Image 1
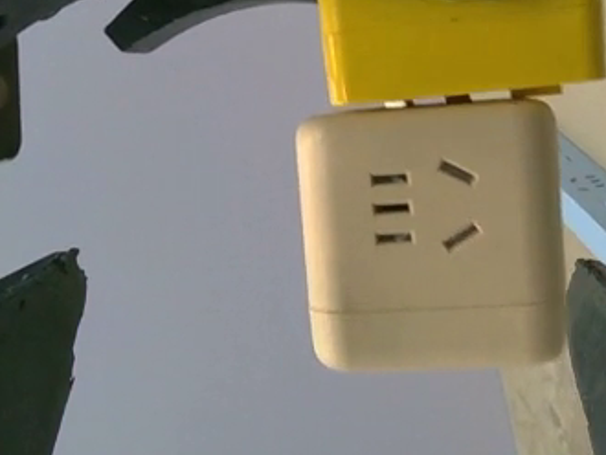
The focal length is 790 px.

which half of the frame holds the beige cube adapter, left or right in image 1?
right
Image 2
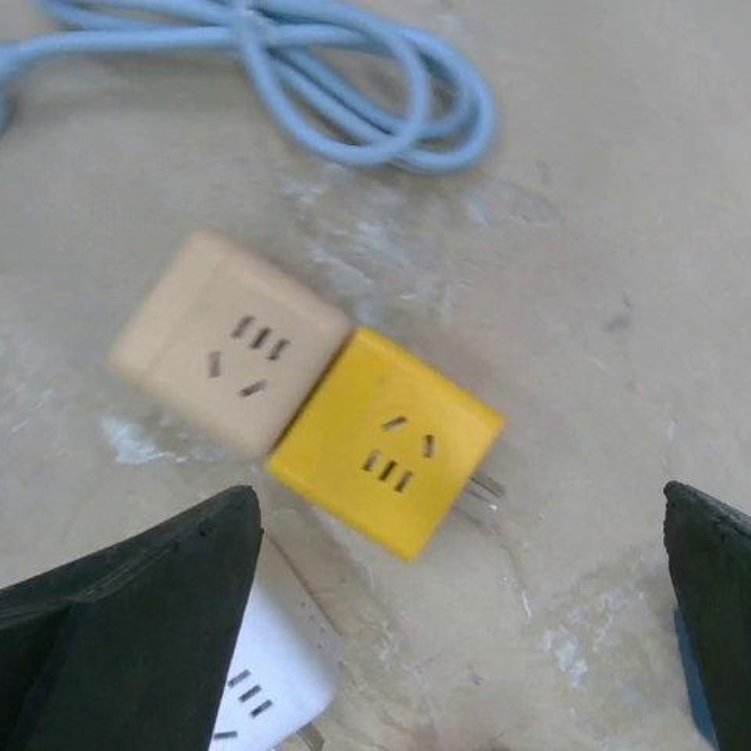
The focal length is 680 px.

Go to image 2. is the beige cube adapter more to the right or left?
left
